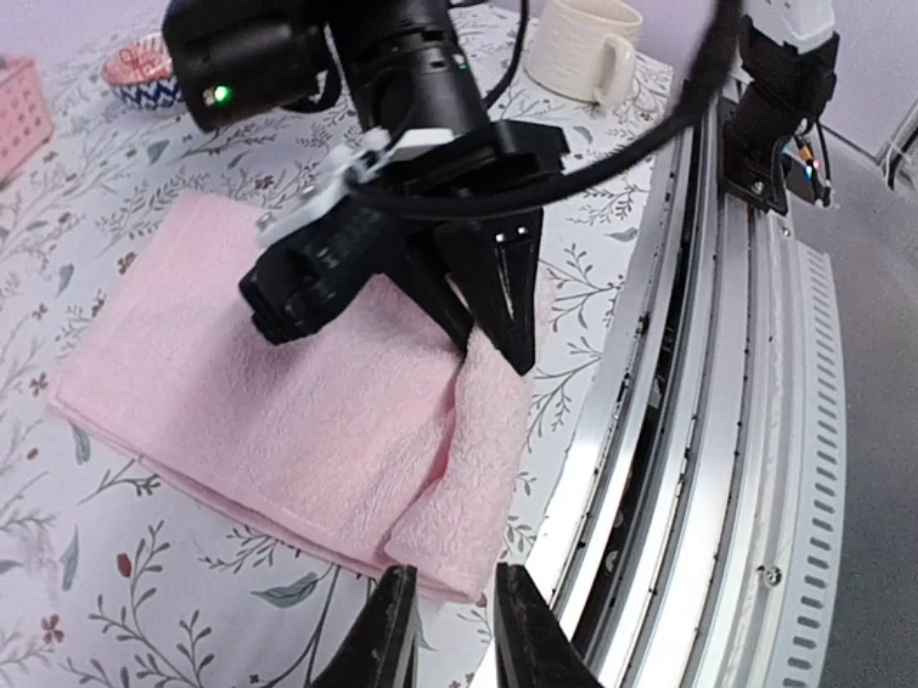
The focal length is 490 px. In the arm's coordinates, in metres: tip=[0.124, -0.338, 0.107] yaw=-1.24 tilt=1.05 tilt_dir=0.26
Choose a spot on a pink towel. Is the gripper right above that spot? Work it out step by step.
Pink towel: pixel (367, 447)
Where the gripper would land: (428, 606)
Error right in the picture ≈ -0.027 m
Error up in the picture ≈ 0.066 m
Picture right, in the arm's axes = (cos(yaw), sin(yaw)) = (cos(-1.24), sin(-1.24)) = (0.325, -0.946)
Picture up, in the arm's axes = (-sin(yaw), cos(yaw)) = (0.946, 0.325)
Move = error right · picture right + error up · picture up = -0.027 · (0.325, -0.946) + 0.066 · (0.946, 0.325) = (0.054, 0.047) m
Goal = tip + move = (0.124, -0.338) + (0.054, 0.047) = (0.178, -0.291) m
Distance to move = √(0.054² + 0.047²) = 0.072 m
Lined up (within 0.02 m)? 0.072 ≥ 0.02, so no
